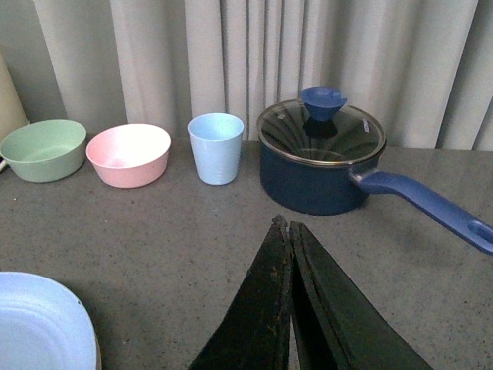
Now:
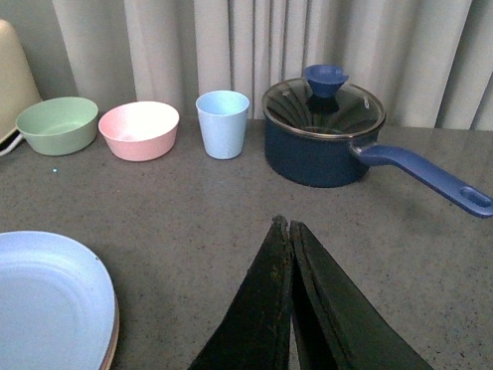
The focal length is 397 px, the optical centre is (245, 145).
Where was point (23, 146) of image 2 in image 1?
[7, 173]
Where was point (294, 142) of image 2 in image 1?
[291, 169]
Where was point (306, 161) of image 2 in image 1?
[304, 188]
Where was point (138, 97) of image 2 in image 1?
[129, 120]
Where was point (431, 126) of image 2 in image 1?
[432, 147]
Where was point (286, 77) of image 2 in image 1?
[282, 97]
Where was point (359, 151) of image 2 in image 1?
[359, 179]
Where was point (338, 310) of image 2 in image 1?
on the gripper
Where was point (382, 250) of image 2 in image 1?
[385, 285]
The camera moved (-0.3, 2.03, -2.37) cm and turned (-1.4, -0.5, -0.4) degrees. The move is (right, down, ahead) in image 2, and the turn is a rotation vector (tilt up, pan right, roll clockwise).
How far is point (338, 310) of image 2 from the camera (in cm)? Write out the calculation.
Same point in image 1: it moves with the camera, so can't triangulate
Estimated depth ≈ 6.8 cm
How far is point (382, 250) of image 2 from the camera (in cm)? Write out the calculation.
Same point in image 1: (385, 285)
Lens distortion: small
Without the rotation = (385, 285) rotated by (1.4, 0.5, 0.4) degrees = (387, 276)
Parallax in y = 276 − 250 = 26 px
Pixels from centre = 276 − 145 = 131 px
Depth = (focal length × move down − pixels from centre × move ahead) ÷ parallax = (397 × 2.03 − 131 × (-2.37)) ÷ 26 = (805.91 − (-310.47)) ÷ 26 = 1116.38 ÷ 26 = 42.9 cm
